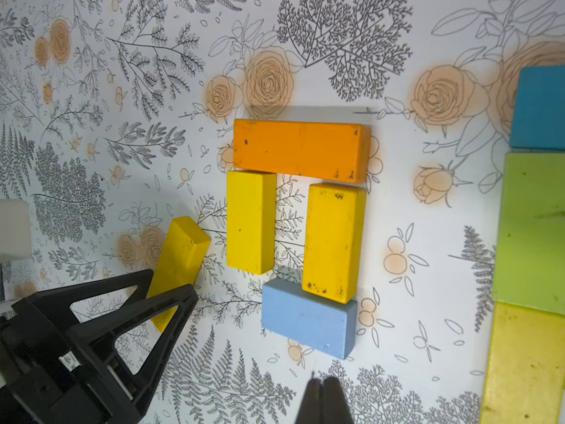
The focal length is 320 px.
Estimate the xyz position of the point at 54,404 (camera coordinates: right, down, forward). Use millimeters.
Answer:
(-120, 95, 185)

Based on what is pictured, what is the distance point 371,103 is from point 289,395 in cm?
18.7

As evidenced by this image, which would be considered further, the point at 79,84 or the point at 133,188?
the point at 79,84

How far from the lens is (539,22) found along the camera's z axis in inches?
4.80

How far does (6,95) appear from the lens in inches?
16.84

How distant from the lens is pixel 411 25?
0.151 metres

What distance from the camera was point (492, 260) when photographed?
0.142 metres

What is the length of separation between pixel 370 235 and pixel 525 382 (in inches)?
3.65

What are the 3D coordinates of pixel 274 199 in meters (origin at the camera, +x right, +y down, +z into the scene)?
(-0.004, -0.008, 0.209)

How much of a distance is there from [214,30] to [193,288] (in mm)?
170

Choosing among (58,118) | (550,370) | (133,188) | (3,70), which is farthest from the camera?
(3,70)

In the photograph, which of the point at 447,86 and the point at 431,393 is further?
the point at 431,393

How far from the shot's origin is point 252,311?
0.773 ft

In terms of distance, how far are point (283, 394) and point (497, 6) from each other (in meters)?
0.243

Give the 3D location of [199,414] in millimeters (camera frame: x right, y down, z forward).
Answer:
(-70, 162, 285)

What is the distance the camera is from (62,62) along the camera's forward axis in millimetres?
344

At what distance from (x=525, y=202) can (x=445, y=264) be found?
0.154 feet

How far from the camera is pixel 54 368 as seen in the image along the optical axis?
0.199 meters

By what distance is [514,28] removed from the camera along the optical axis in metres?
0.127

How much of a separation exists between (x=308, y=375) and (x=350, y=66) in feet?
0.593

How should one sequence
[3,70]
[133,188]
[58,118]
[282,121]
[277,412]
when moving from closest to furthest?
[282,121] < [277,412] < [133,188] < [58,118] < [3,70]

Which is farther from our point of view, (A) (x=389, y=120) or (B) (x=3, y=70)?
(B) (x=3, y=70)

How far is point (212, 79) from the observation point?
0.232 meters
